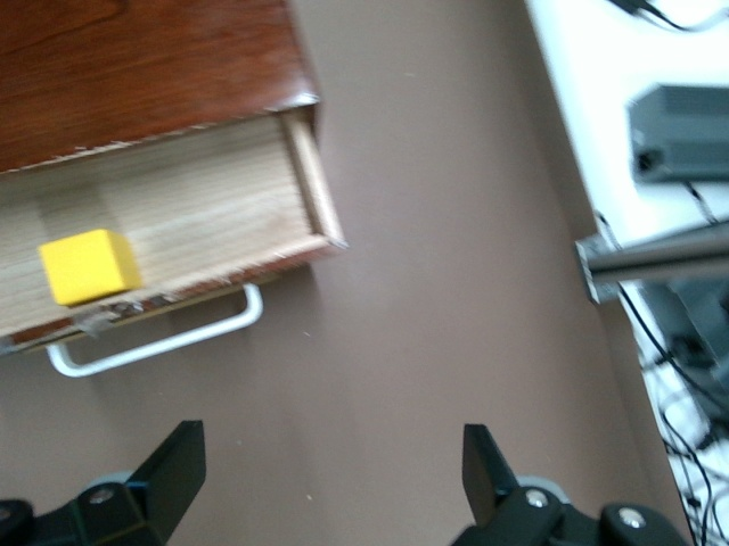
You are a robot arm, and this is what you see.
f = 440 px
the 3d offset from hand to the yellow block in hand frame
Answer: 0.193 m to the left, 0.047 m up and 0.168 m forward
Is the drawer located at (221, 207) higher or lower than the gripper's aim point in the wrist camera, and by what distance?
Answer: 0.093 m up
Left or right: where is the white handle relative to the jaws?
Answer: left
The white handle is how far from the camera?
Answer: 0.377 m
Is the drawer left or right of the gripper, and by how much?
Answer: 0.120 m to the left
Determine the axial distance between the fingertips and the drawer.
Answer: 0.254 m
